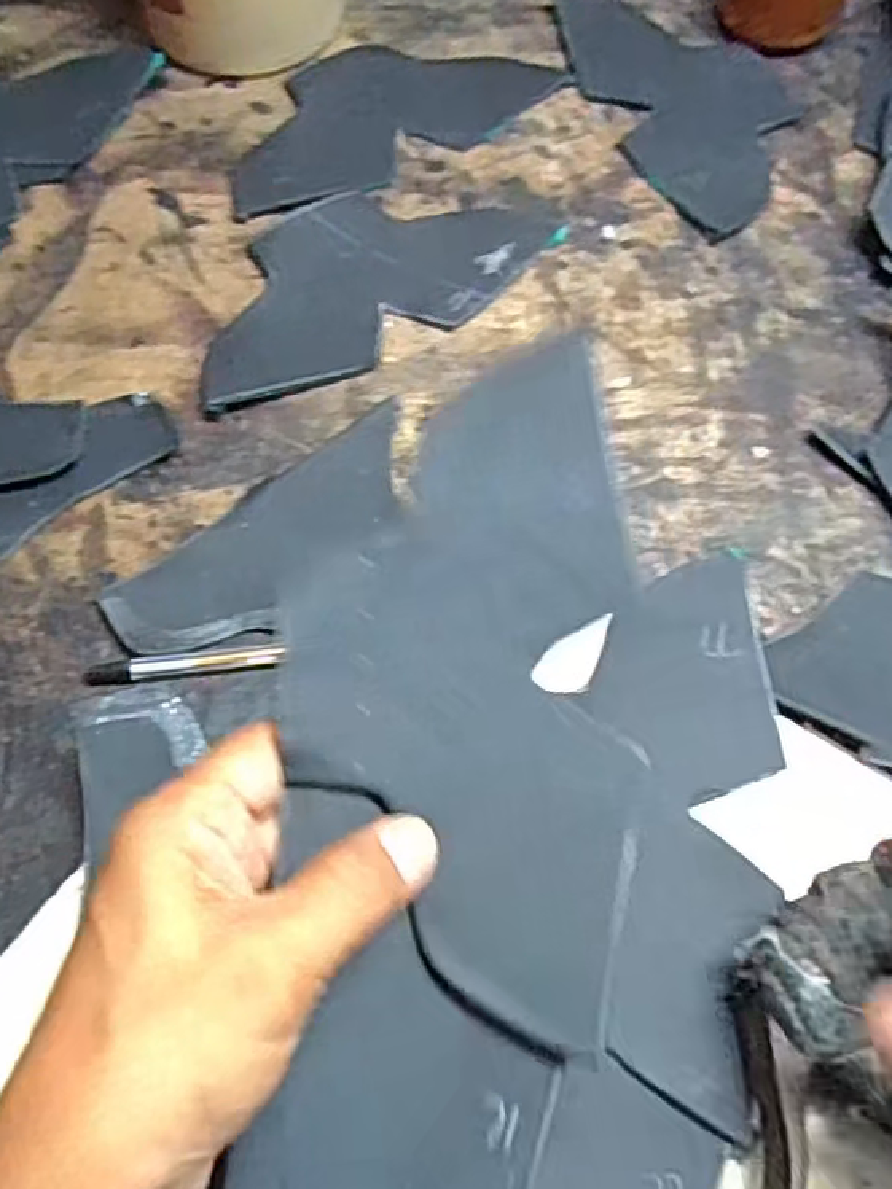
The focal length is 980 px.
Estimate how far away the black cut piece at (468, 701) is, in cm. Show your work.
Edge pixels: (532, 349), (568, 1058)
Physical size ≈ 18.4 cm
Size in pixels = √((568 - 532)² + (1058 - 349)²) = 710 px
Distance from the camera = focal length × physical size / size in pixels = 980 × 18.4 / 710 = 25.4 cm
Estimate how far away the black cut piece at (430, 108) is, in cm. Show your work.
Edge pixels: (232, 204), (563, 72)
Physical size ≈ 18.0 cm
Size in pixels = √((563 - 232)² + (204 - 72)²) = 356 px
Distance from the camera = focal length × physical size / size in pixels = 980 × 18.0 / 356 = 49.6 cm
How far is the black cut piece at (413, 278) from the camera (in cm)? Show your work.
Edge pixels: (215, 338), (560, 233)
Physical size ≈ 16.4 cm
Size in pixels = √((560 - 215)² + (338 - 233)²) = 361 px
Distance from the camera = focal length × physical size / size in pixels = 980 × 16.4 / 361 = 44.5 cm
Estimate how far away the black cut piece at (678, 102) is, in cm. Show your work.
Edge pixels: (557, 0), (765, 205)
Physical size ≈ 14.7 cm
Size in pixels = √((765 - 557)² + (205 - 0)²) = 292 px
Distance from the camera = focal length × physical size / size in pixels = 980 × 14.7 / 292 = 49.3 cm
